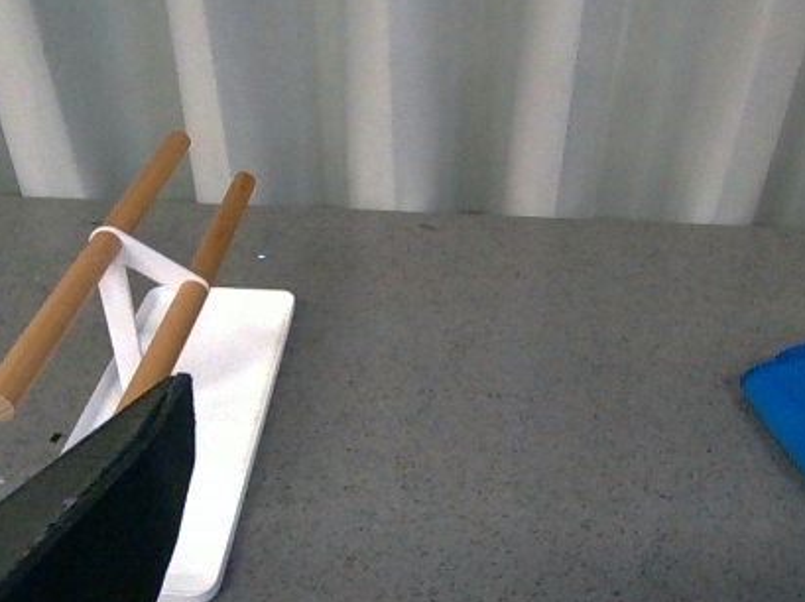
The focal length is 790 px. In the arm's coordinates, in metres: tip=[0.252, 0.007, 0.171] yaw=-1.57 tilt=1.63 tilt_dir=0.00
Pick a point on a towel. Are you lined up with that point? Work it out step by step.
Towel: at (800, 390)
Where the gripper would land if lowered vertically: below the image
Offset right in the image ≈ 0.225 m
Offset up in the image ≈ 0.315 m
Image right, in the arm's axes = (cos(yaw), sin(yaw)) = (cos(-1.57), sin(-1.57)) = (0.001, -1.000)
Image up, in the arm's axes = (-sin(yaw), cos(yaw)) = (1.000, 0.001)
Move = offset right × image right + offset up × image up = 0.225 × (0.001, -1.000) + 0.315 × (1.000, 0.001) = (0.315, -0.225) m
Target = tip + move = (0.252, 0.007) + (0.315, -0.225) = (0.567, -0.218) m
Length of the move = √(0.315² + (-0.225)²) = 0.387 m
Lined up (within 0.02 m)? 0.387 ≥ 0.02, so no
